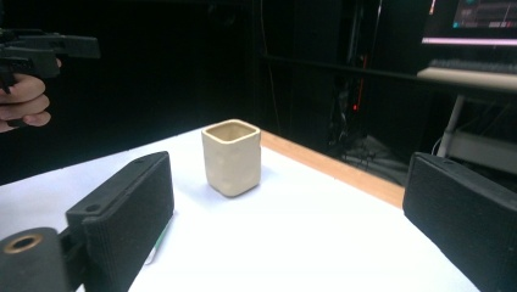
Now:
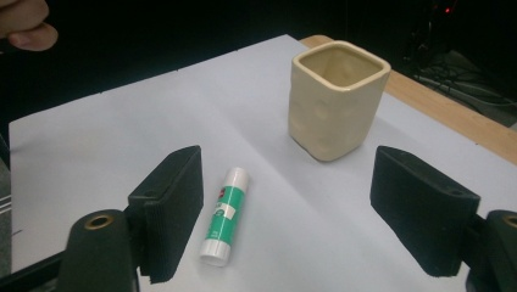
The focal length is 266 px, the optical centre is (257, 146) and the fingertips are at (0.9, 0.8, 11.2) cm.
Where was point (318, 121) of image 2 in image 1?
[219, 166]
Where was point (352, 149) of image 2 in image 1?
[251, 187]
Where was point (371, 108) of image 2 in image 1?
[254, 157]
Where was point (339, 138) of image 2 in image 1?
[235, 176]
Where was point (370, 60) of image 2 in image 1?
[249, 128]
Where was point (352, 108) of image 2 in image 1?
[237, 154]
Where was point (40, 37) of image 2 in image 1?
[41, 117]
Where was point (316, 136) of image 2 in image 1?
[220, 178]
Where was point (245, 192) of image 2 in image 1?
[171, 219]
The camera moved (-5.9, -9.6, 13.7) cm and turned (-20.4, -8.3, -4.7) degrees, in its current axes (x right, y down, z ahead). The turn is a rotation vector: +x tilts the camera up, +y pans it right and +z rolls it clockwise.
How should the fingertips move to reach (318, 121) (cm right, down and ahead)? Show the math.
Match in image 1: (219, 166)
Lens distortion: small
Corrected for the turn = (219, 166) rotated by (20.4, 8.3, 4.7) degrees = (260, 68)
Parallax in x = 260 - 318 = -58 px
Pixels from centre = 260 - 257 = 3 px
Depth = (focal length * move right - pixels from centre * move ahead) / parallax = (266 * (-5.9) - 3 * 13.7) / (-58) = (-1569.4 - 41.1) / (-58) = -1610.5 / (-58) = 27.8 cm
Right of the camera = (x - centre x) * depth / focal length = (318 - 257) * 27.8 / 266 = 6.4 cm
Down from the camera = (y - centre y) * depth / focal length = (121 - 146) * 27.8 / 266 = -2.6 cm
From the fingertips = (right, down, depth) - fingertips = (6.4, -2.6, 27.8) - (0.9, 0.8, 11.2) = (5.5, -3.4, 16.6) cm
Would closing now pinch that exact spot? no
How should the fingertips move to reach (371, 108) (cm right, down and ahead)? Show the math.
Match in image 1: (254, 157)
Lens distortion: small
Corrected for the turn = (254, 157) rotated by (20.4, 8.3, 4.7) degrees = (297, 60)
Parallax in x = 297 - 371 = -74 px
Pixels from centre = 297 - 257 = 40 px
Depth = (focal length * move right - pixels from centre * move ahead) / parallax = (266 * (-5.9) - 40 * 13.7) / (-74) = (-1569.4 - 548) / (-74) = -2117.4 / (-74) = 28.6 cm
Right of the camera = (x - centre x) * depth / focal length = (371 - 257) * 28.6 / 266 = 12.3 cm
Down from the camera = (y - centre y) * depth / focal length = (108 - 146) * 28.6 / 266 = -4.1 cm
From the fingertips = (right, down, depth) - fingertips = (12.3, -4.1, 28.6) - (0.9, 0.8, 11.2) = (11.4, -4.9, 17.4) cm
Would closing now pinch that exact spot? no
